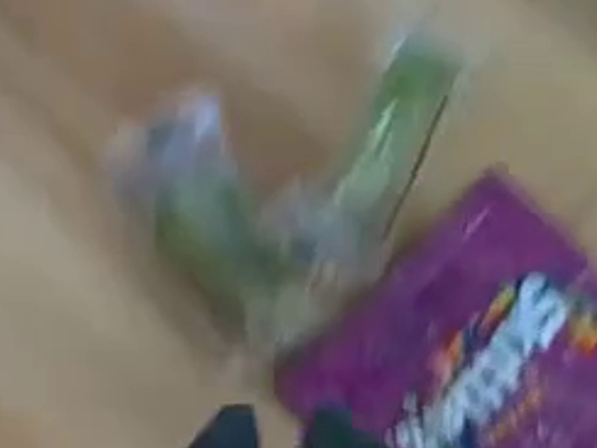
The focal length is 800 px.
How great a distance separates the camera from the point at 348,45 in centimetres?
21.9

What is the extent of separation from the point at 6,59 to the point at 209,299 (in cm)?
8.5

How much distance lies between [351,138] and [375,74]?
0.018m

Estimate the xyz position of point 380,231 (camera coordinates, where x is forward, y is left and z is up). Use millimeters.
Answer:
(215, -21, -2)

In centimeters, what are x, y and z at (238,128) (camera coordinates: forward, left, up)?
(21.5, 1.7, 2.5)

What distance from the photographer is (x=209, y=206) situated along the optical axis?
8.38 inches

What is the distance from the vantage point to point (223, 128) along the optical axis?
21.5 centimetres

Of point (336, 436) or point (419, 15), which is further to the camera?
point (419, 15)

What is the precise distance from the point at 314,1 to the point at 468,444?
0.406 ft

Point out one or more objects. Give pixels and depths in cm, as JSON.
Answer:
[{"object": "magenta packet", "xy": [490, 378], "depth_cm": 21.0}]

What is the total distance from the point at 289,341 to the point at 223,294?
0.022 metres

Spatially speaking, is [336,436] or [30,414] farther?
[30,414]

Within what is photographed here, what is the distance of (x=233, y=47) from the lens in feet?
0.711

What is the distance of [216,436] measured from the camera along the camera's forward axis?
89mm

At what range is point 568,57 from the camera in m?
0.223

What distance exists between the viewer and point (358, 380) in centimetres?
20.9

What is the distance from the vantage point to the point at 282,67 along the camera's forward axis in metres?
0.217
